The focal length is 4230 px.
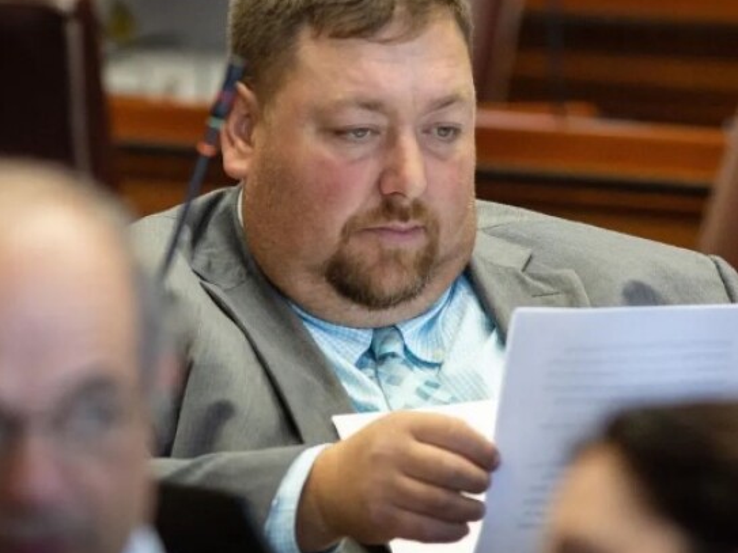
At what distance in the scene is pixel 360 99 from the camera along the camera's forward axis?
4288 millimetres

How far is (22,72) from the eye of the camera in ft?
18.3

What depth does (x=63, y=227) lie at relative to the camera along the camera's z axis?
2.39 metres

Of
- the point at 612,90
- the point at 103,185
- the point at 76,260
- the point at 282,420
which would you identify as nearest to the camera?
the point at 76,260

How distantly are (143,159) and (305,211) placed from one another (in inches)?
122

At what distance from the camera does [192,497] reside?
3.22m

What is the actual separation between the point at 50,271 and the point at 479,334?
2212mm

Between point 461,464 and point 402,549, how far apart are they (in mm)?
443

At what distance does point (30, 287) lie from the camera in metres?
2.33

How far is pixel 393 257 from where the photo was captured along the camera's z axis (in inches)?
171

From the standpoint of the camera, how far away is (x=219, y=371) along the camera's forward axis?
13.8 ft

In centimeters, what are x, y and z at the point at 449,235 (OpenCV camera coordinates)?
(8, -4, 437)

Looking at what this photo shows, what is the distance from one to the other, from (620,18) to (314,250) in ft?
15.8

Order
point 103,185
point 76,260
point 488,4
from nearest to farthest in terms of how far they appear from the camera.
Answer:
point 76,260, point 103,185, point 488,4

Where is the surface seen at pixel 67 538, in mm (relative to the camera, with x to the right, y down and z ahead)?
(-165, 144, 2323)

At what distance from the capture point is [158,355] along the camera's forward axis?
8.15 ft

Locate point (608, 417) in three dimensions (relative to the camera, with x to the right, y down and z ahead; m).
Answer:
(0.13, 0.08, 2.32)

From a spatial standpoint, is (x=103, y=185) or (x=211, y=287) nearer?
(x=211, y=287)

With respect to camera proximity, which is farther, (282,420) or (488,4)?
(488,4)

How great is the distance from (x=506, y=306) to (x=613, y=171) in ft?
8.45

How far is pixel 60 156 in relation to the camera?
568 cm

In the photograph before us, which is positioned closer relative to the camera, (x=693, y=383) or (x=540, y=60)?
(x=693, y=383)

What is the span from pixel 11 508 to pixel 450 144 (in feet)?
6.90
